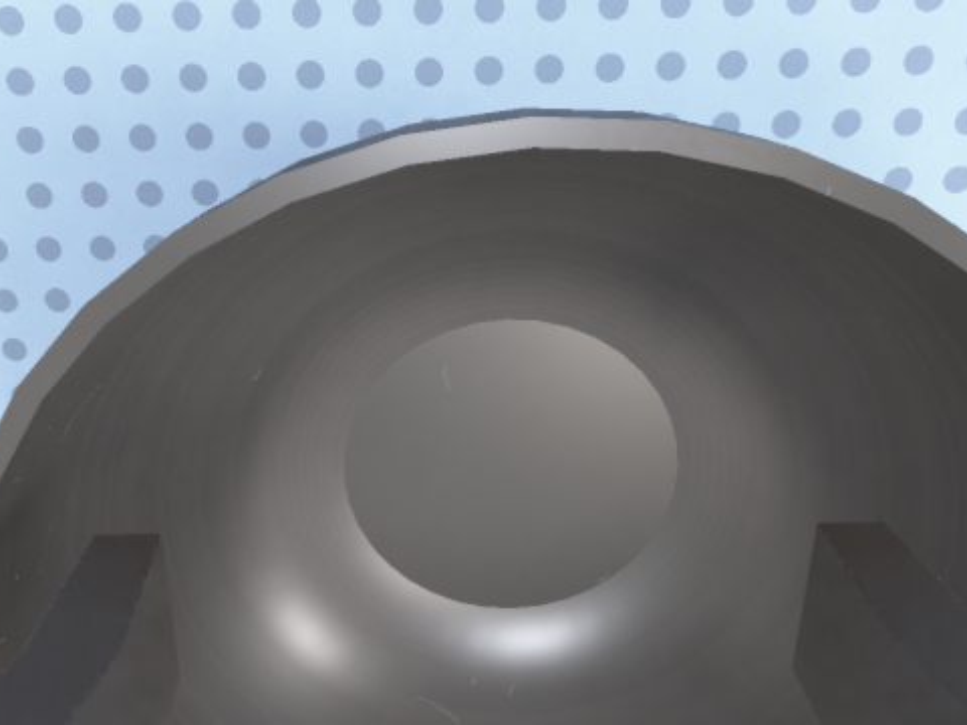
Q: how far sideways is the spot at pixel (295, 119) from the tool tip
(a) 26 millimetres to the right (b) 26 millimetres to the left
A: (b) 26 millimetres to the left
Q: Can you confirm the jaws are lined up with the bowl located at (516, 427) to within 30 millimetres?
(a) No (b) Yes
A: (b) Yes
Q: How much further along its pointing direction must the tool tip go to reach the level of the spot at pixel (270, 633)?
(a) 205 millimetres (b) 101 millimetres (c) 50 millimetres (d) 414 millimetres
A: (c) 50 millimetres
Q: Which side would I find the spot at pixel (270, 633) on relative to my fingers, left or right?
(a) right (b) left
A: (b) left
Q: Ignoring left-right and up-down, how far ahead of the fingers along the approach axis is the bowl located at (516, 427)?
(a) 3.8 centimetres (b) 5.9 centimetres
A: (b) 5.9 centimetres
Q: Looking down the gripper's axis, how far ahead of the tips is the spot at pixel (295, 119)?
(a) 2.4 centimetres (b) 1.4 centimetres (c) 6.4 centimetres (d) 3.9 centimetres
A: (c) 6.4 centimetres
